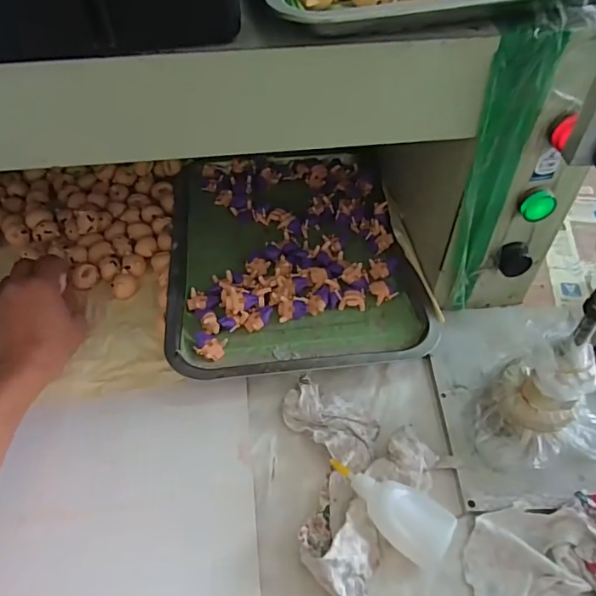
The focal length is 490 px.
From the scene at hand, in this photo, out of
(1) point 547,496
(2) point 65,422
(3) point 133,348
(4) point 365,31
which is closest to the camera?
(4) point 365,31

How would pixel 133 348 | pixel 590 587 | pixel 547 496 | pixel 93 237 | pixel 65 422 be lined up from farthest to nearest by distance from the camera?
pixel 93 237, pixel 133 348, pixel 65 422, pixel 547 496, pixel 590 587

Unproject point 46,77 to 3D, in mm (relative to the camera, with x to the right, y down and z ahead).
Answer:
(-273, -239, 529)

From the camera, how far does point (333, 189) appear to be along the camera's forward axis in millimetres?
632

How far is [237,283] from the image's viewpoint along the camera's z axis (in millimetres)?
519

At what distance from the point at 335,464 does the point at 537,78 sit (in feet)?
1.039

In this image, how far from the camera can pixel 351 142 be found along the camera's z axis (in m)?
0.660

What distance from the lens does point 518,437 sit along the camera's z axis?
1.325 feet

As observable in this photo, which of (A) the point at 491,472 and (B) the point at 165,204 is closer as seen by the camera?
(A) the point at 491,472

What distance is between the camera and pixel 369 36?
0.313 metres

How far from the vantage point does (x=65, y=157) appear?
577mm

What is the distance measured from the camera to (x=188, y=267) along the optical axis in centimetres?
53.6

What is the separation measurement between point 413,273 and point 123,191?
0.372 m

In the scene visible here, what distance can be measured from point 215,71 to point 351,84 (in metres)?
0.171

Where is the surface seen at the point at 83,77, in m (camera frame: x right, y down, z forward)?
(-0.244, -0.250, 0.556)

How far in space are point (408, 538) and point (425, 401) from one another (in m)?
0.129

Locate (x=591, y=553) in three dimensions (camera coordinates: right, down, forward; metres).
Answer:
(0.212, 0.185, 0.355)

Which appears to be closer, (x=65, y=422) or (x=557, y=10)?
(x=557, y=10)

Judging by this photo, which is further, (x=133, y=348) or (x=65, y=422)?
(x=133, y=348)

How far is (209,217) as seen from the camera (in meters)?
0.600

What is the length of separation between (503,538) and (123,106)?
23.56 inches

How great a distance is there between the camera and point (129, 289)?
1.722ft

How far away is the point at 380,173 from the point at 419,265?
16.6 centimetres
